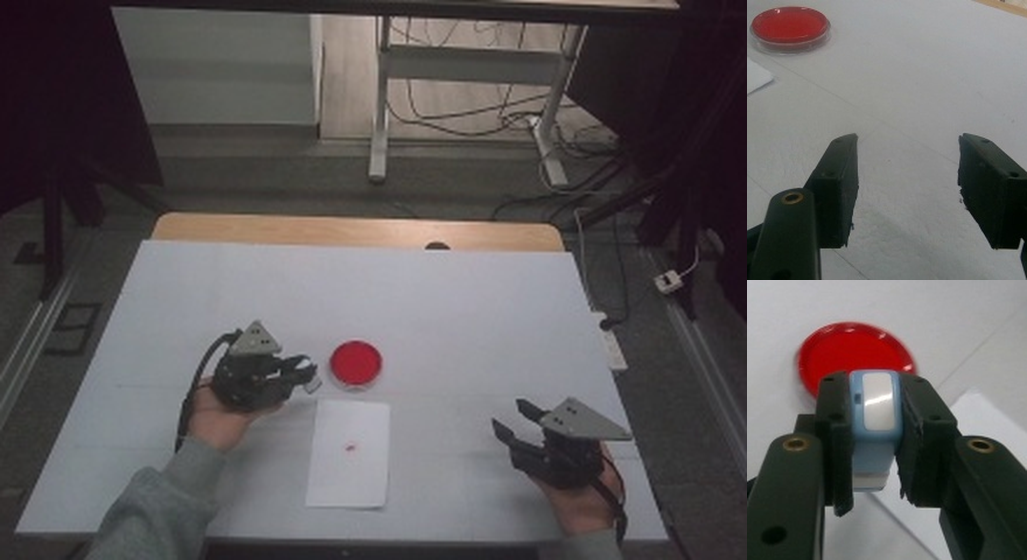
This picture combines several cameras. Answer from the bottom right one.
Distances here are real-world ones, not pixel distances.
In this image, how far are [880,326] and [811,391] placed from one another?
91 millimetres

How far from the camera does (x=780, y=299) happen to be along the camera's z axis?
23.5 cm

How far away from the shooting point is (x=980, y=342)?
0.840 ft

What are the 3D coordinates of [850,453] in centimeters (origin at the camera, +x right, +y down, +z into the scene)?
(-1.1, 1.0, 8.7)

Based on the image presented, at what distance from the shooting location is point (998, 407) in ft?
0.730

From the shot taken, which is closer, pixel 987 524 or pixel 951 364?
pixel 987 524

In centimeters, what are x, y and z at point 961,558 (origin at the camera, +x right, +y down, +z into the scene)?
(1.7, 3.3, 7.6)

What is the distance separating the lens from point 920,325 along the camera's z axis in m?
0.253

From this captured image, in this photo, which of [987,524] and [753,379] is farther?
[753,379]

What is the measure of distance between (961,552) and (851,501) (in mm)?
34

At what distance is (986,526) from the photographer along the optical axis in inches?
2.54

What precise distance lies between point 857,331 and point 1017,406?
4.78 inches

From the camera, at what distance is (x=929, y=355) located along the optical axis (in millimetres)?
236

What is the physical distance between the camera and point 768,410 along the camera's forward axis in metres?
0.180

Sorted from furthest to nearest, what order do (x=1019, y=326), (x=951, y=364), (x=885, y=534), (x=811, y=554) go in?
(x=1019, y=326)
(x=951, y=364)
(x=885, y=534)
(x=811, y=554)

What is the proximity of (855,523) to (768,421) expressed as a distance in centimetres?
7.7

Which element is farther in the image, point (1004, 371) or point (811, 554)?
point (1004, 371)

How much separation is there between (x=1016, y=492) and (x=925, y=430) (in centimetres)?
2.8

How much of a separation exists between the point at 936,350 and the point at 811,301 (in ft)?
0.340

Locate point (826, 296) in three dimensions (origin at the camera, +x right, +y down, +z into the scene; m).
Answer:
(-0.048, -0.098, 0.247)

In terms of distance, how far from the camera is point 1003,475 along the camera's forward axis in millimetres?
71

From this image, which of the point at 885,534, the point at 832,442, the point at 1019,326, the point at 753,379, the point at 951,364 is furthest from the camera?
the point at 1019,326

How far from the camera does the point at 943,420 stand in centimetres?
8.6
